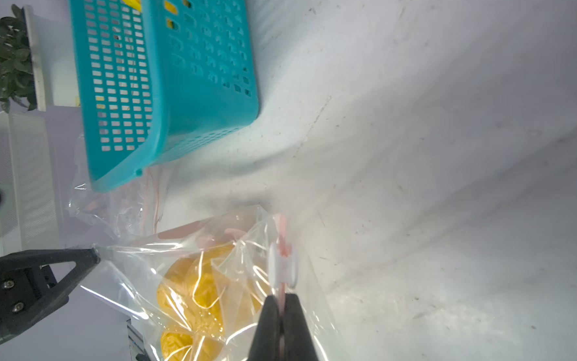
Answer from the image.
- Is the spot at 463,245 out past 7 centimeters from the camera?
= yes
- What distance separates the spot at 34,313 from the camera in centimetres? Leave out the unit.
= 18.6
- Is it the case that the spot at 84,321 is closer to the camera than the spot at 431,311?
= no
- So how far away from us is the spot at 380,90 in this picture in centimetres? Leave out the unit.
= 13.9
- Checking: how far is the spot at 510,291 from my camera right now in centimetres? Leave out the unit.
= 11.1
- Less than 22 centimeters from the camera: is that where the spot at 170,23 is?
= yes
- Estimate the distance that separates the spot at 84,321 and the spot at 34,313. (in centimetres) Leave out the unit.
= 64.1
